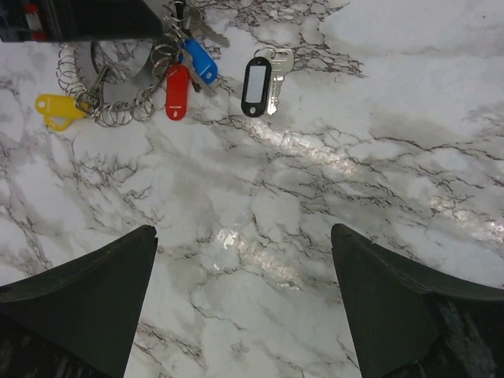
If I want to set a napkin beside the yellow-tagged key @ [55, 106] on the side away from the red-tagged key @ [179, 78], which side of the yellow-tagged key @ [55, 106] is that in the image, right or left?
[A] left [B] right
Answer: A
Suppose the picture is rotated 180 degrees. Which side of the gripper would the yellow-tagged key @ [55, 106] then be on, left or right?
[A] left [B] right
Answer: B
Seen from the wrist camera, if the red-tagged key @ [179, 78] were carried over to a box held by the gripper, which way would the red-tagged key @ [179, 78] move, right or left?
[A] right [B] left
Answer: A
